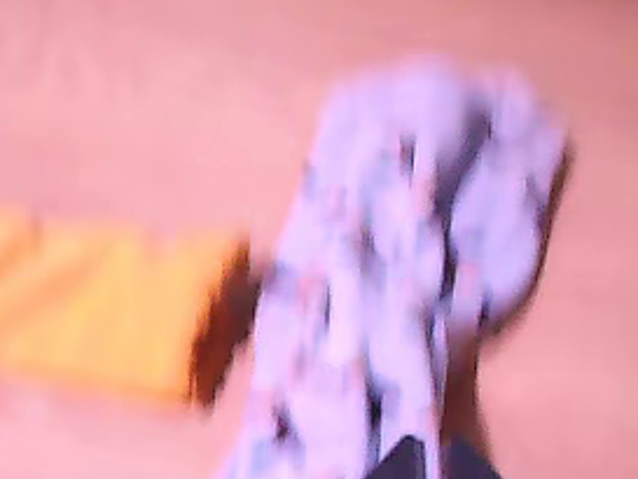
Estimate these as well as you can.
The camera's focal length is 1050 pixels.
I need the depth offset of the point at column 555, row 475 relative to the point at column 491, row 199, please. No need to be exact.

approximately -69 mm

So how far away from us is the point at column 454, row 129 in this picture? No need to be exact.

approximately 428 mm

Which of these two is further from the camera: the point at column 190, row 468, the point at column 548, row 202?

the point at column 548, row 202

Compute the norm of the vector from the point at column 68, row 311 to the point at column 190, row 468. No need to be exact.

approximately 86 mm

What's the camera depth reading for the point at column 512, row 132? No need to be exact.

approximately 430 mm

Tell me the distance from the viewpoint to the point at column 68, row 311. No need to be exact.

approximately 414 mm

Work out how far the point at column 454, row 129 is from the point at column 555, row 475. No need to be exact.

approximately 151 mm

